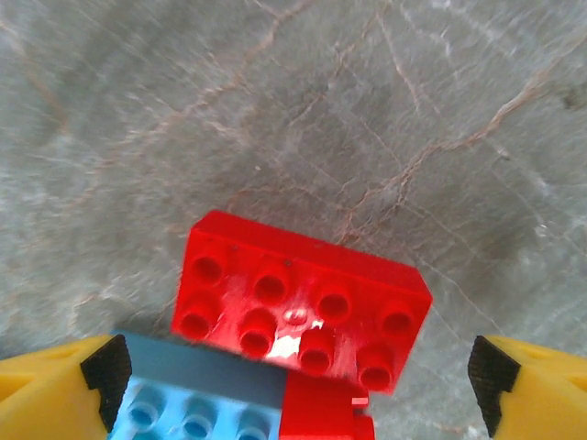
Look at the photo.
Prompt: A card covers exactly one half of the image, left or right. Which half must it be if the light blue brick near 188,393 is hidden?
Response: Left

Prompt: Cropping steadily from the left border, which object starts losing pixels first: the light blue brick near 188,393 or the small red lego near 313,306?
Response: The light blue brick

